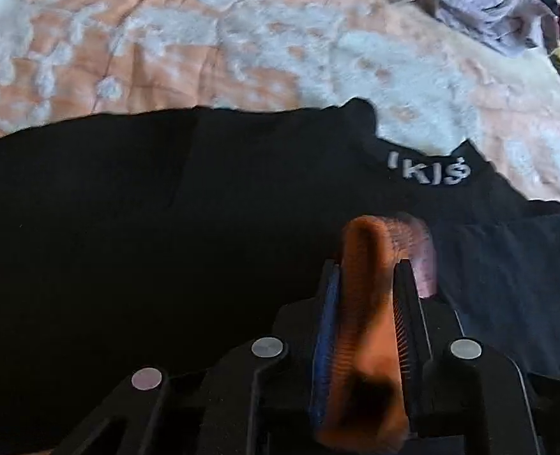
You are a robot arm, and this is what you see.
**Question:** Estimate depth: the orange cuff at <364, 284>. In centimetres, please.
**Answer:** 13.0 cm or so.

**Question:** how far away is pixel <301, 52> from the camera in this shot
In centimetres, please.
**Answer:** Estimated at 31.8 cm.

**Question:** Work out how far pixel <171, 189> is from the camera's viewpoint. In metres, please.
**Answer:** Pixel <171, 189> sits about 0.188 m away.

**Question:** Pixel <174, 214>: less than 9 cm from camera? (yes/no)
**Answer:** No

